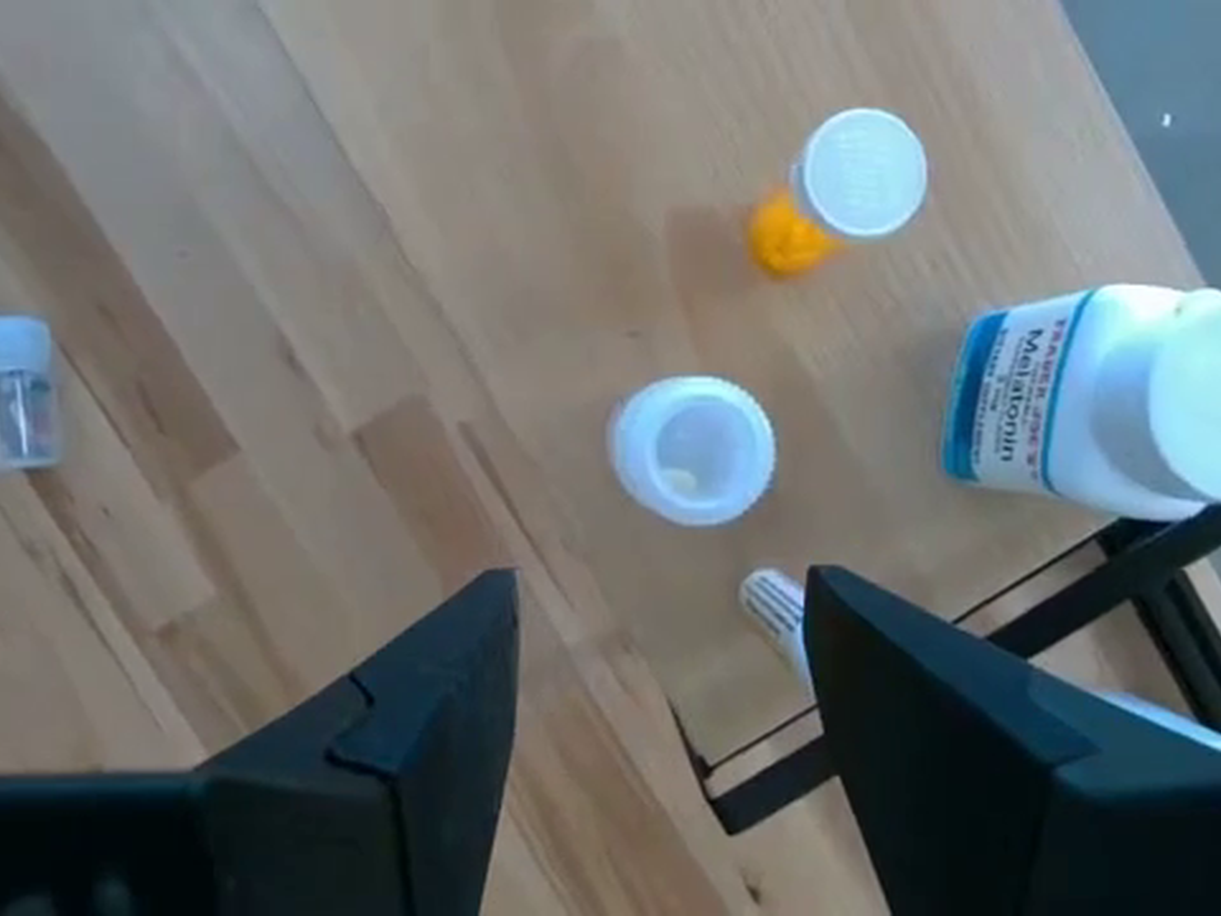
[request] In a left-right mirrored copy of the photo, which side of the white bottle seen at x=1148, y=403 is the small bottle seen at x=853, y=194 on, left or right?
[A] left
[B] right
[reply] [B] right
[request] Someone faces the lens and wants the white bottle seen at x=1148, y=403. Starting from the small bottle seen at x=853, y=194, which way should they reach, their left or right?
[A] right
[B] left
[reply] [B] left
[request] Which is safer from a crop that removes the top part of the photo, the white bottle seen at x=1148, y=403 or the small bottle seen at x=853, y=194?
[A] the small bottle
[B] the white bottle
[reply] [B] the white bottle
